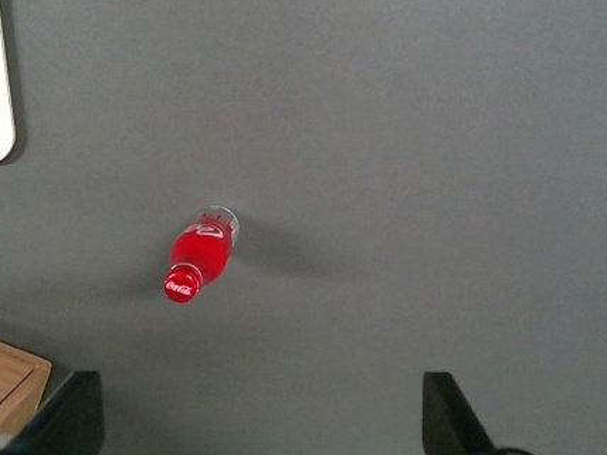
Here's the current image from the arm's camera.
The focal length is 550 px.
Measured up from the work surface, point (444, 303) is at zero centimetres.
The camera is sixty-one centimetres above the work surface.
